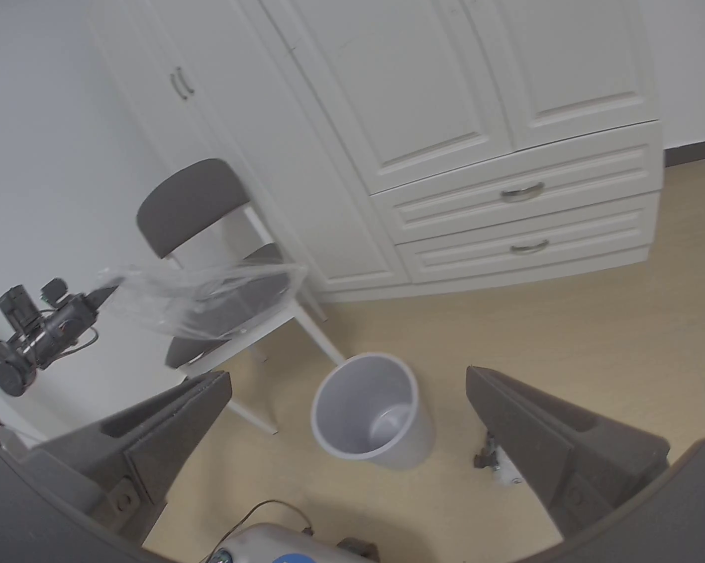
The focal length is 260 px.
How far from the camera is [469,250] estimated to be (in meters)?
0.73

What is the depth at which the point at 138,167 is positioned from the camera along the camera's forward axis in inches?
37.08

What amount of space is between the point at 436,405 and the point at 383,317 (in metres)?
0.40

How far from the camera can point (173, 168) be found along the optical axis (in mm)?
882

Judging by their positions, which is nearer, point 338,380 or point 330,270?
point 338,380

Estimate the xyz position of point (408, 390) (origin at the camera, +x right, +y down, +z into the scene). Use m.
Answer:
(0.129, 0.254, 0.583)

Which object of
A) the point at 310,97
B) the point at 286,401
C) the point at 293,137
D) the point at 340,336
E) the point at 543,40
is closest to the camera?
the point at 543,40

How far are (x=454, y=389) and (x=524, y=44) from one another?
32.22 inches

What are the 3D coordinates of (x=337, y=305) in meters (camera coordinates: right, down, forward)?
(-0.067, 0.109, 1.158)

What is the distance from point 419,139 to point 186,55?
0.75 m

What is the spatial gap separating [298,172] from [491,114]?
54.4 centimetres

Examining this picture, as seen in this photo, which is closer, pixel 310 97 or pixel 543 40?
pixel 543 40

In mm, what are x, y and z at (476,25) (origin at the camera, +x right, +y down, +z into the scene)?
(255, -491, 329)

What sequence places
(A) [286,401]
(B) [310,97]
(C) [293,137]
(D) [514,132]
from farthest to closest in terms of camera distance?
(A) [286,401]
(C) [293,137]
(B) [310,97]
(D) [514,132]

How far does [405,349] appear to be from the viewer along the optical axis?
32.51 inches

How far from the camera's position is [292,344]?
1.10 metres

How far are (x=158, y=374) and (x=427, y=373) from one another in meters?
1.15

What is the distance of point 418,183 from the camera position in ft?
2.07

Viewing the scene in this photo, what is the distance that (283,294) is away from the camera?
0.57m

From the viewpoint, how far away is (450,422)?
59.2 cm

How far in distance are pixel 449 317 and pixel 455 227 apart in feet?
1.00

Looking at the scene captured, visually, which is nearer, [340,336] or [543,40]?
[543,40]

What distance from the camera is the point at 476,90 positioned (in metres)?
0.43
